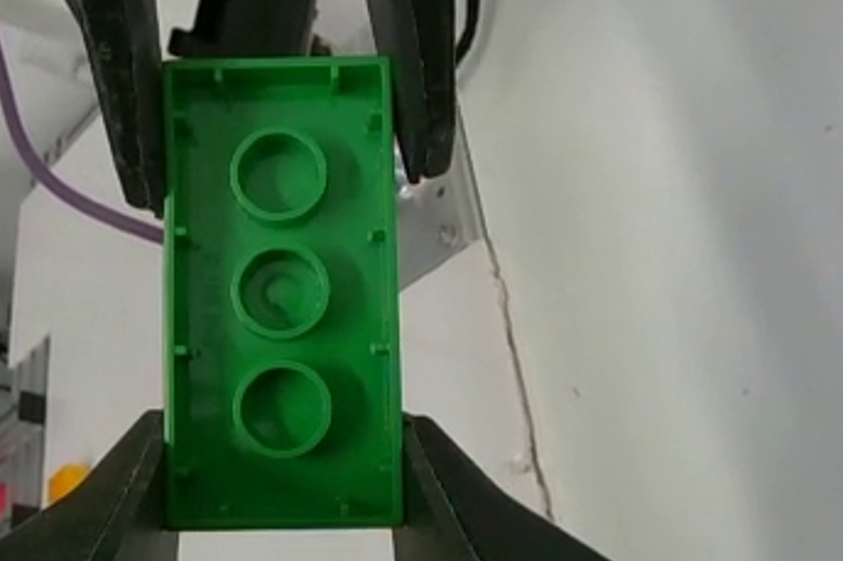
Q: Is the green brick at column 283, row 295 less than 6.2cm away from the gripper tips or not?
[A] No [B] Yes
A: [B] Yes
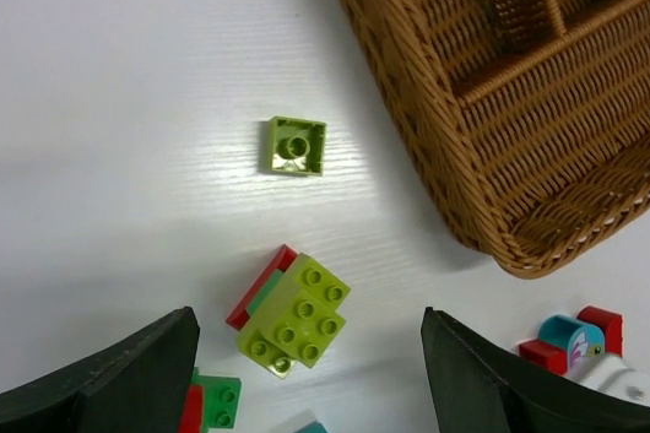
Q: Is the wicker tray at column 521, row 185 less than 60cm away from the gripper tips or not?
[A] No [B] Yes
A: [B] Yes
